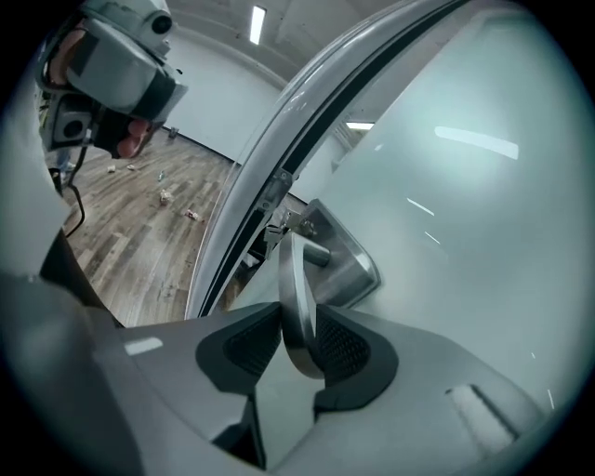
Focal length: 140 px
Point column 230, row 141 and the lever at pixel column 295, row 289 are 499.5 cm apart.
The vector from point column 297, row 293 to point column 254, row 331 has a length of 4.0 cm.
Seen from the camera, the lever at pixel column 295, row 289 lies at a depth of 10.1 cm.
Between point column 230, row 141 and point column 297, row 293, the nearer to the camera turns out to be point column 297, row 293.
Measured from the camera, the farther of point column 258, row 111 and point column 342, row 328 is point column 258, row 111.
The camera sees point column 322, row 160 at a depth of 390.7 cm.
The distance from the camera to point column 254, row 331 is 7.1 cm.
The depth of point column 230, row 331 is 6.0 cm.
